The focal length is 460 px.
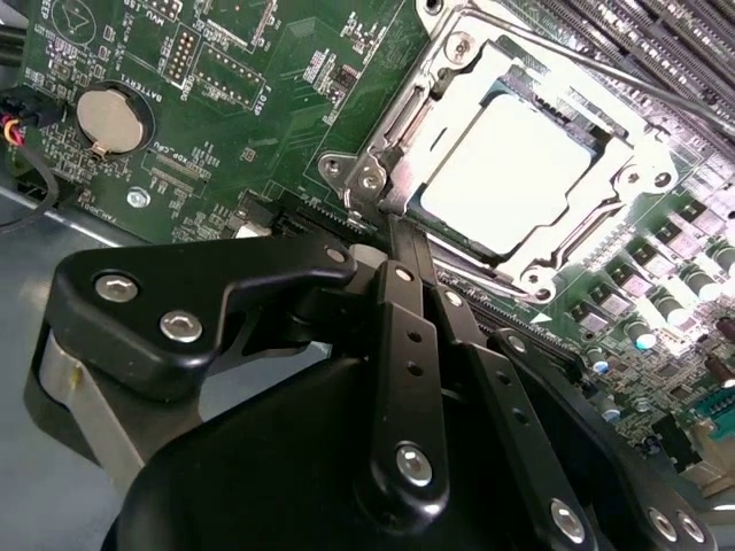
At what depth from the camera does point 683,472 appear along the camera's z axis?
19.4 cm

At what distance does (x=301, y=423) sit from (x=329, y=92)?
10.4 centimetres

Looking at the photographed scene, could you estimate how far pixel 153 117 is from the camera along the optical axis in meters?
0.144

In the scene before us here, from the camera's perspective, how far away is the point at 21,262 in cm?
14.2

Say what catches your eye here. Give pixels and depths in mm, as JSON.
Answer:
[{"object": "coin battery", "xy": [109, 118], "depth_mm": 139}, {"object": "cpu", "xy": [513, 171], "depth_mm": 140}]

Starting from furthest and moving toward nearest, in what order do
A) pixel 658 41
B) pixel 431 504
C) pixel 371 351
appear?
pixel 658 41
pixel 371 351
pixel 431 504

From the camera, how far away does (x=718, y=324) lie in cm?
18.1

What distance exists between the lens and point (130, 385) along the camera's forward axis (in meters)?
0.069

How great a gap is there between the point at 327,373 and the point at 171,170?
0.350 ft

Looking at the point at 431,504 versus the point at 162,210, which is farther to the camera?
the point at 162,210

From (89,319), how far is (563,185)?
0.439ft

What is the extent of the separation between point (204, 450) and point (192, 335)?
1.9cm

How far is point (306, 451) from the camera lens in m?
0.066

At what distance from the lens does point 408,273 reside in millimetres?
121

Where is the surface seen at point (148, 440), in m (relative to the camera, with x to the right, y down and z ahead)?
(-0.031, 0.024, 0.065)

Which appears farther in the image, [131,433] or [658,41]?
[658,41]

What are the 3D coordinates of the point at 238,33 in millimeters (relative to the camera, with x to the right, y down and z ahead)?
(-37, -69, 130)

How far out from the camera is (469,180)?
143 mm
